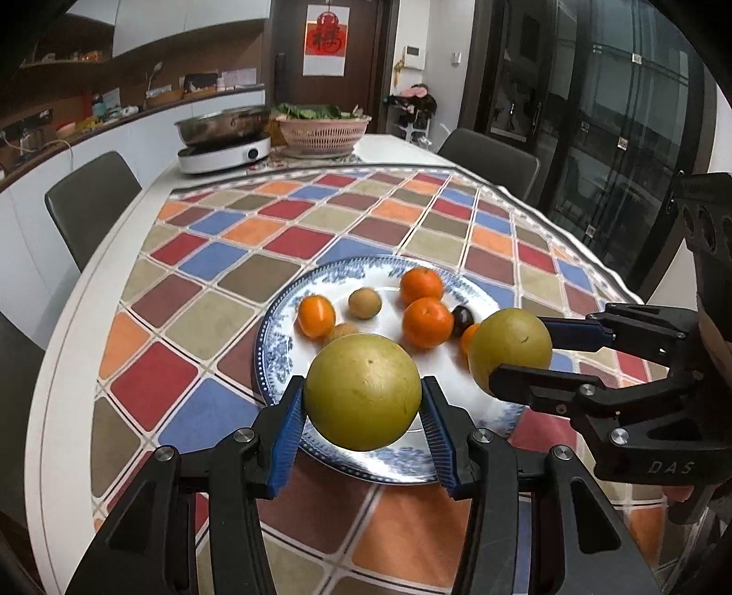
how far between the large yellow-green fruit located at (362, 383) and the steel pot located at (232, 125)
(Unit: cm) About 64 centimetres apart.
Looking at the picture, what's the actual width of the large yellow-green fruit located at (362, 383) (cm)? Probably around 4 centimetres.
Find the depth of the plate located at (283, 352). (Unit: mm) It's about 201 millimetres away.
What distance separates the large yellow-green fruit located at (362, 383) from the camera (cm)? Depth: 9 centimetres.
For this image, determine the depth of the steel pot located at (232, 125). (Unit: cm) 47 centimetres from the camera.
